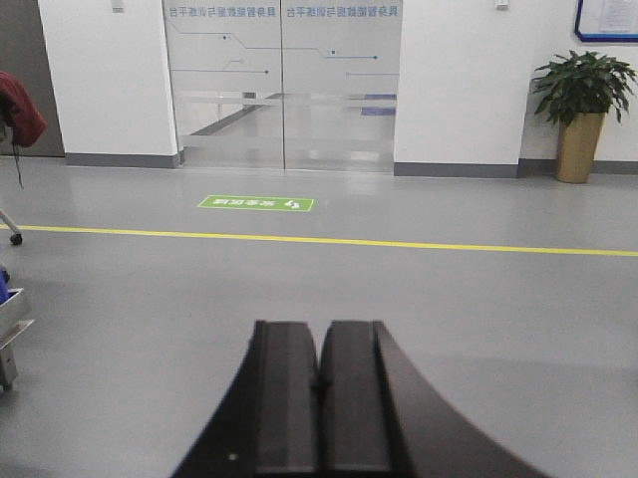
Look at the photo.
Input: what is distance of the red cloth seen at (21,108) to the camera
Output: About 2.19 m
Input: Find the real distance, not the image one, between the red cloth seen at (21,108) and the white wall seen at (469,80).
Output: About 2.90 m
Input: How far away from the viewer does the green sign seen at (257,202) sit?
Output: About 3.27 m
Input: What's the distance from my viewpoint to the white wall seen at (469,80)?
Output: About 3.66 m
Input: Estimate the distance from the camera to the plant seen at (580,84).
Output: About 3.41 m
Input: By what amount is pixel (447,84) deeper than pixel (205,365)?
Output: About 2.07 m
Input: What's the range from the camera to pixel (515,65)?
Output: About 3.59 m
